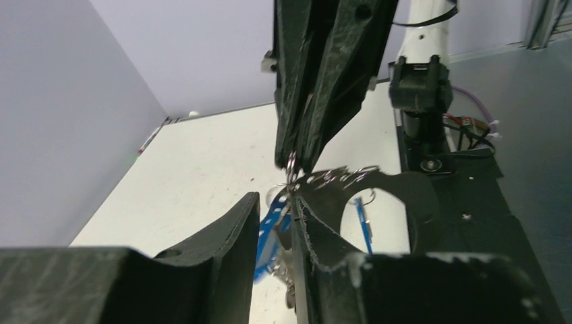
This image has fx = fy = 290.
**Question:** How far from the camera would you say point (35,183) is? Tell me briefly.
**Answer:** The camera is 63.5 centimeters from point (35,183).

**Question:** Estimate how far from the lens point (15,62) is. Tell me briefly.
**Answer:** It's about 61.5 centimeters away.

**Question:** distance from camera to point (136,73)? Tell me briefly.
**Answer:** That's 92.1 centimeters.

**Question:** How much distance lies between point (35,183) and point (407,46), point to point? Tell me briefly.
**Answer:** About 78.8 centimeters.

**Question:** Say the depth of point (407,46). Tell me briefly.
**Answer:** 42.9 centimeters.

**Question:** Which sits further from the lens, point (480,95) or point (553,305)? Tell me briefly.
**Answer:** Point (480,95) lies farther out.

